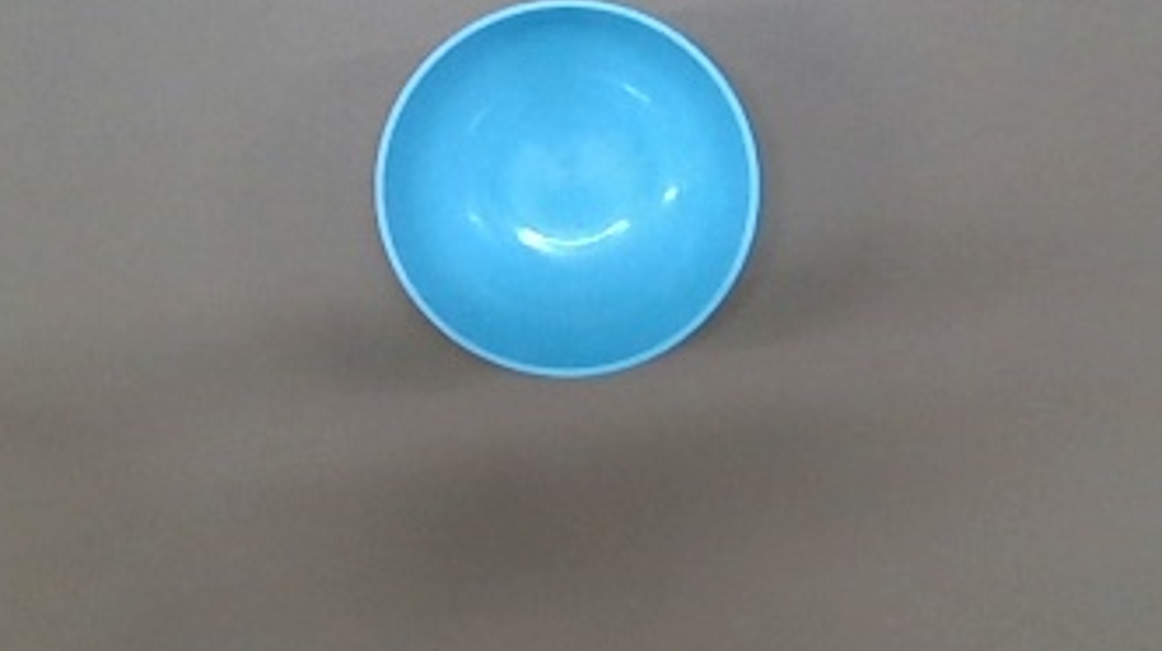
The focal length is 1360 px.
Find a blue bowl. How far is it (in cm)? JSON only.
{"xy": [568, 166], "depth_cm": 51.1}
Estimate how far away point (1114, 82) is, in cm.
52.6
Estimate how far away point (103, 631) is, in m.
0.555
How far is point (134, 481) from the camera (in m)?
0.546
